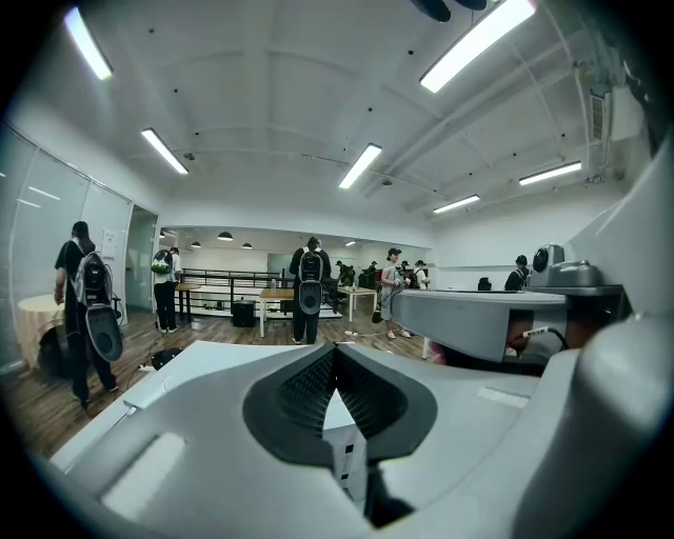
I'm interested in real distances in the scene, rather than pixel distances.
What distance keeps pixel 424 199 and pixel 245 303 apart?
197.00 inches

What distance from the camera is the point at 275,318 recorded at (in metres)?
3.353

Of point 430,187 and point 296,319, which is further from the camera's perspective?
point 430,187

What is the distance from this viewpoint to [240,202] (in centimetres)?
314.9

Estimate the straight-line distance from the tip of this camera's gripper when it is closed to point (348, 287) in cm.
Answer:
388.1

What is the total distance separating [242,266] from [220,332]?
3.154 m

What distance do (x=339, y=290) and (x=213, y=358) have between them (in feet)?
12.385

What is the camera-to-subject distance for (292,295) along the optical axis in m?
2.729

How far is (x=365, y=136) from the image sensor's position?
2229mm

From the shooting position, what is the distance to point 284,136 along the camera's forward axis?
7.545 feet

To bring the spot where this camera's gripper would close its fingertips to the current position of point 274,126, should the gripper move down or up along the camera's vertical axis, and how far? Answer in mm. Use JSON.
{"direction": "up", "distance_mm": 2402}

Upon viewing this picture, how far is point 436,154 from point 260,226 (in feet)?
12.646

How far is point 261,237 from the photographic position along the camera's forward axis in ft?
16.610

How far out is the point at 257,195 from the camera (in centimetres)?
326.8

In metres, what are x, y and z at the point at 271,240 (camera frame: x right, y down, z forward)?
(-2.168, -0.867, 5.137)

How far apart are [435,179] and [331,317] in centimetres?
403.6

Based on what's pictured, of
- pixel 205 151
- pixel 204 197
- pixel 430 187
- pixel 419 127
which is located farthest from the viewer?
pixel 430 187

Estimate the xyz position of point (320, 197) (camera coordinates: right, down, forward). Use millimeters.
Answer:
(-354, -1710, 3745)

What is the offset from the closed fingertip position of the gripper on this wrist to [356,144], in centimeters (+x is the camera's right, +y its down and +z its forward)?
(38.2, -225.6, 233.7)

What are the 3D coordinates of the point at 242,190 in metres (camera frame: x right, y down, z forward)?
(-2.124, -1.756, 3.150)

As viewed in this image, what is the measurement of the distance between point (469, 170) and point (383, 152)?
1823 millimetres

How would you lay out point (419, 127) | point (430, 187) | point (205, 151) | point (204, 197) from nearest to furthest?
point (419, 127), point (205, 151), point (204, 197), point (430, 187)

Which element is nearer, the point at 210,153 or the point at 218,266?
the point at 210,153

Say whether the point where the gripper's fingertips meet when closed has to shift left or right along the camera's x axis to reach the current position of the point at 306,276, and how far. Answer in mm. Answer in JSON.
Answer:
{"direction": "left", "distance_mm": 343}

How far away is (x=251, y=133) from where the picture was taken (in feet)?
6.950

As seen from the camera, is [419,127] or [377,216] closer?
[419,127]

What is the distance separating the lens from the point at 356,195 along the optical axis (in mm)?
4040
